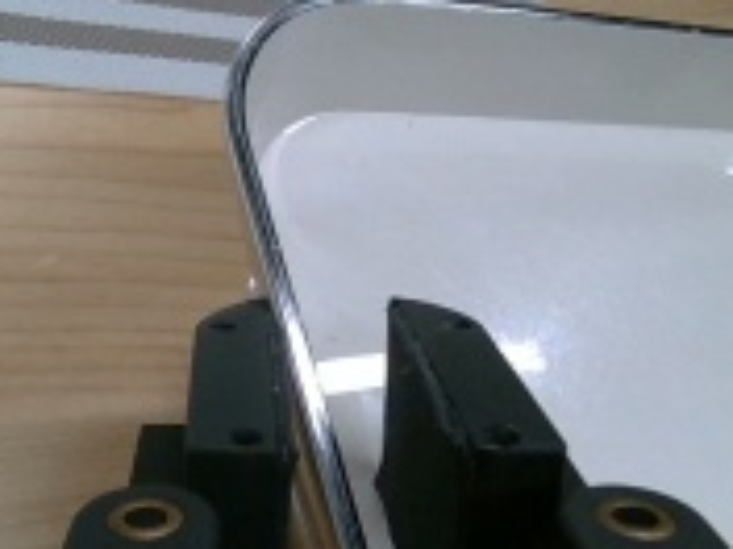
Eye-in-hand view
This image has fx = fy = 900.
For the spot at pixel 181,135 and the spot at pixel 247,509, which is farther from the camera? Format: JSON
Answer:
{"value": "spot at pixel 181,135"}
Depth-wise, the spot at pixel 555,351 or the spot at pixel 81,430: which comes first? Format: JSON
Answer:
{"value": "spot at pixel 81,430"}
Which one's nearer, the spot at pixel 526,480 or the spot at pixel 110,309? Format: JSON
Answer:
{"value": "spot at pixel 526,480"}
